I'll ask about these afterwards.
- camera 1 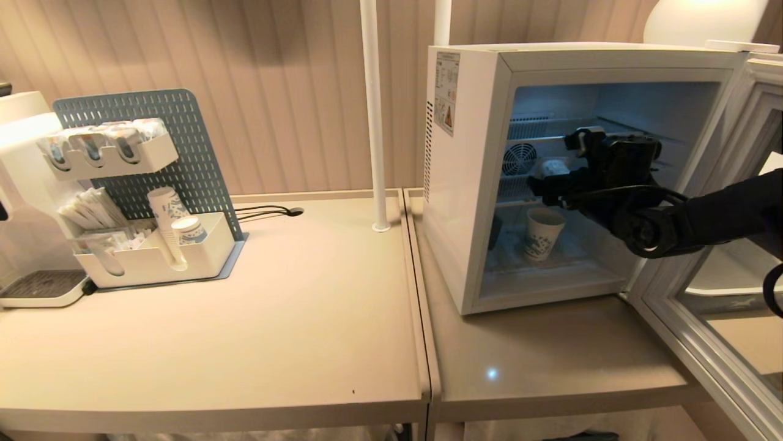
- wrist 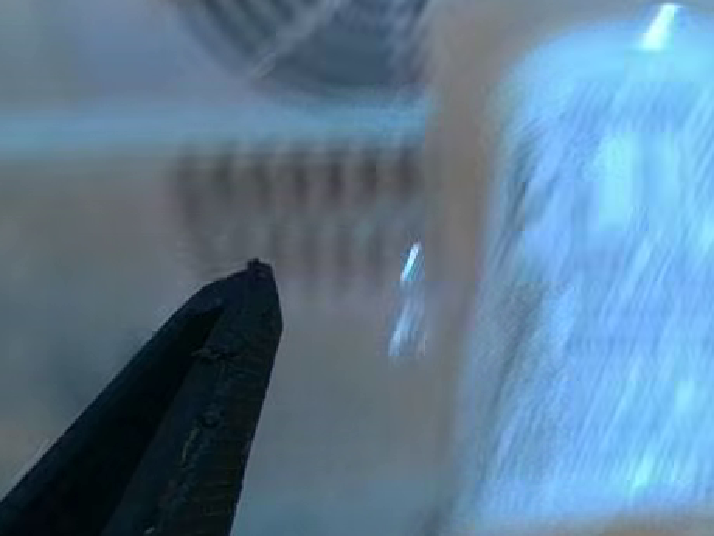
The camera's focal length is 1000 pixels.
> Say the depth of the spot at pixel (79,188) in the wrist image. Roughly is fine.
Its depth is about 22 cm.
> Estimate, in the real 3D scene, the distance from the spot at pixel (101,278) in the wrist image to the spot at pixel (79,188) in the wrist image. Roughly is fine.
Straight line: 2 cm.
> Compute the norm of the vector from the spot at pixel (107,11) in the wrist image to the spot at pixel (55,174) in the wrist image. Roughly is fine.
I get 4 cm.
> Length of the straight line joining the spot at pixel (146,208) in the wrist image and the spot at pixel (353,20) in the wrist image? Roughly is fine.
6 cm
